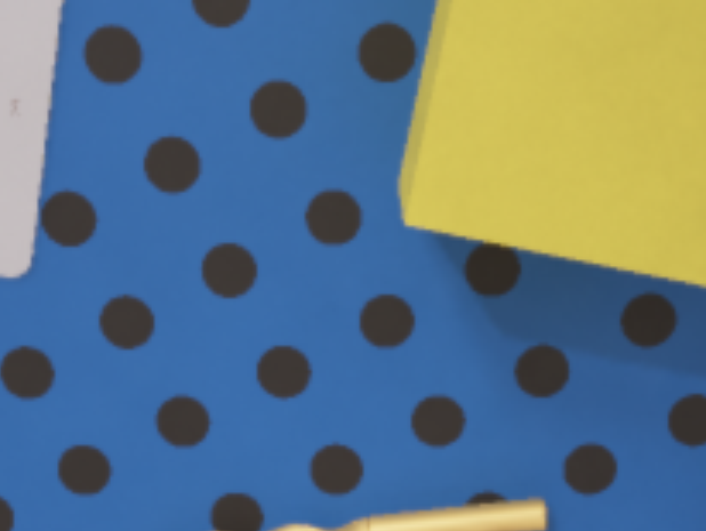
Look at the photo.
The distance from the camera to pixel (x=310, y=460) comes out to 214 mm.
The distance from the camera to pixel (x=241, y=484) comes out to 215 mm.
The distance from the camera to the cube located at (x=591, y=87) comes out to 166 mm.
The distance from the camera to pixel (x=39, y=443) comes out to 214 mm.
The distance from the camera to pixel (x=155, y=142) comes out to 206 mm.
